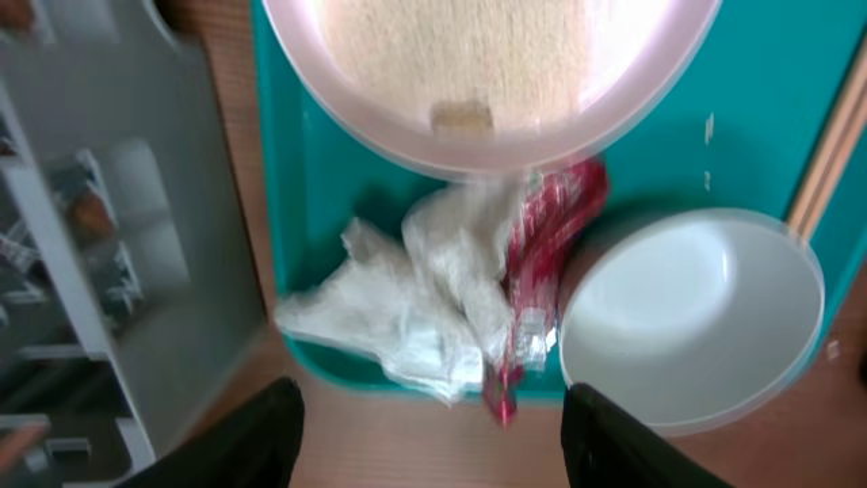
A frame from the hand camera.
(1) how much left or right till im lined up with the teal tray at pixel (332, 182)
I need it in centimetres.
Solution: 5.2 centimetres to the left
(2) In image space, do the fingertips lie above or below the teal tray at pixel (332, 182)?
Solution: below
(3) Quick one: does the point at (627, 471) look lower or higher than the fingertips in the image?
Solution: lower
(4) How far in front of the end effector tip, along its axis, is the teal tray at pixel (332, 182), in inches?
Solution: 5.7 inches
